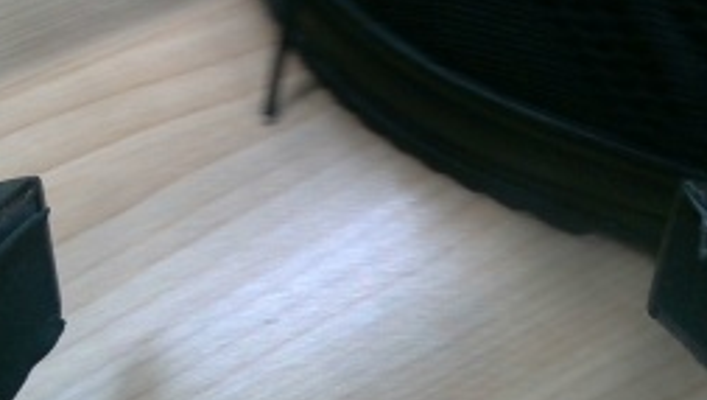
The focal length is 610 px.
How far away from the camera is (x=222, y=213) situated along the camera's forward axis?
0.437ft

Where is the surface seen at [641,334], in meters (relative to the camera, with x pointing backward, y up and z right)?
(-0.127, -0.027, 0.059)

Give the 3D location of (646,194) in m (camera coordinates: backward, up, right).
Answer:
(-0.116, 0.001, 0.054)

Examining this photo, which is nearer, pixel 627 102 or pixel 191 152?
pixel 627 102

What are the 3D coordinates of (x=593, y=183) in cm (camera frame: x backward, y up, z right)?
(-12.1, 0.3, 4.7)

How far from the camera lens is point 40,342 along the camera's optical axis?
0.08 metres

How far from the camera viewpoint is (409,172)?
0.14 meters

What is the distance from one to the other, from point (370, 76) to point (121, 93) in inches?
2.42

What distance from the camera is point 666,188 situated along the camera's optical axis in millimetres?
113

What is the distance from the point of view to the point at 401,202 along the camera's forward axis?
13.8 centimetres

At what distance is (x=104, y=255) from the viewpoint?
12.6 cm

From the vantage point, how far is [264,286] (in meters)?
0.13

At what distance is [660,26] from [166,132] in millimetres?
103

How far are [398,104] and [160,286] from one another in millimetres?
65

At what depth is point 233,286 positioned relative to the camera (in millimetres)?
125

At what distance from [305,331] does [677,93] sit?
0.258ft

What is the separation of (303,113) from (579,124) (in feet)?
0.21

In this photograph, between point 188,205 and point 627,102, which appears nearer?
point 627,102

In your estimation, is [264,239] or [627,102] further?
[264,239]

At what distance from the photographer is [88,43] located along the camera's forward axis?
15.4 centimetres

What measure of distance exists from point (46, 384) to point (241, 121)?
7.1 cm
